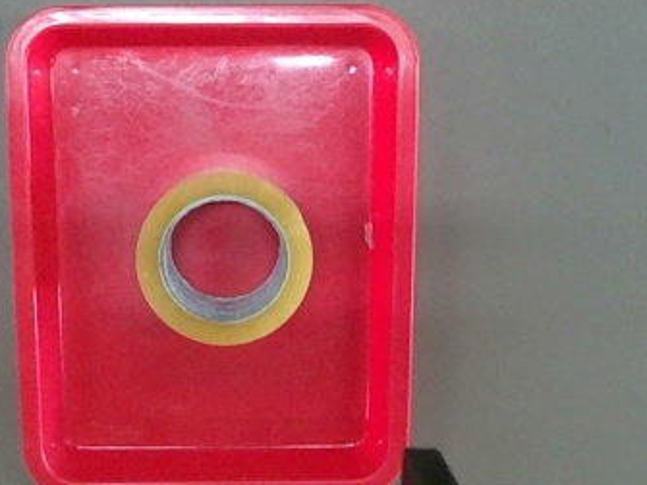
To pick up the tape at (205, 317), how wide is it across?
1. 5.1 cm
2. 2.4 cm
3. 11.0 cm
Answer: 3.
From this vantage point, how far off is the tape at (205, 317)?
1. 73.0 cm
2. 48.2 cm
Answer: 2.
